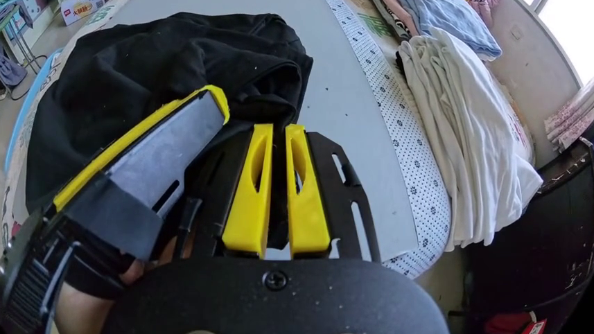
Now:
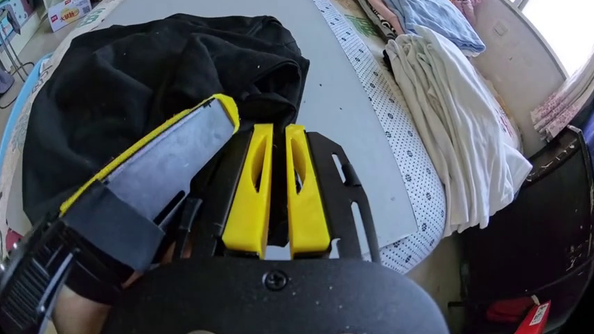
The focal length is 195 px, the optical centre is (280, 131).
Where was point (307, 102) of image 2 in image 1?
[312, 107]
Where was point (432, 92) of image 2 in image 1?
[445, 98]
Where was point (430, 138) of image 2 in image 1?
[440, 147]
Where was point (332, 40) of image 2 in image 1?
[342, 40]
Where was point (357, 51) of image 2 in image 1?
[369, 52]
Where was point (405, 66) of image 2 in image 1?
[419, 70]
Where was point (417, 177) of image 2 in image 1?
[423, 189]
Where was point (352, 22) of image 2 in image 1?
[365, 21]
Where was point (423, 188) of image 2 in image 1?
[428, 202]
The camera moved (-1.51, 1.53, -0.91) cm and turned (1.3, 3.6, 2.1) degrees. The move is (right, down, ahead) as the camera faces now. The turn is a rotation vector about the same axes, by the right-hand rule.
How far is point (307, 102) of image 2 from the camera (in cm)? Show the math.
Same point in image 1: (312, 107)
Lens distortion: small
Without the rotation = (312, 107) rotated by (-1.3, -3.6, -2.1) degrees = (299, 111)
Disparity in y = 111 − 102 = 9 px, too small to triangulate
Depth by eye ≈ 32.1 cm
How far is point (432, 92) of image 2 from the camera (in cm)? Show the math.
Same point in image 1: (445, 98)
Lens distortion: too large to triangulate
Depth by eye ≈ 40.1 cm
